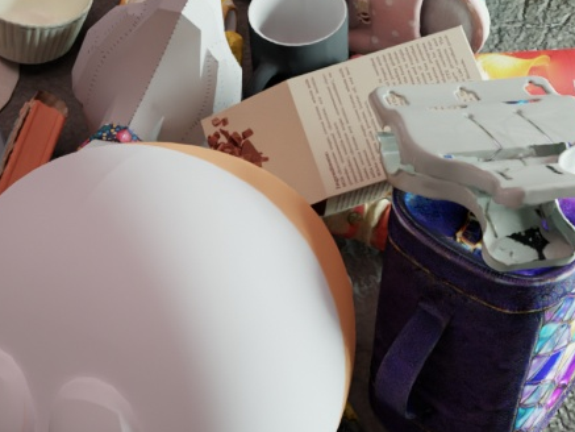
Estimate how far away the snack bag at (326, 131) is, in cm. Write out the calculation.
Edge pixels: (208, 147), (477, 60)
Real size ≈ 21.6 cm
Apparent size = √((477 - 208)² + (147 - 60)²) = 283 px
Focal length ≈ 1210 px
Distance from the camera = focal length × real size / apparent size = 1210 × 21.6 / 283 = 92.4 cm
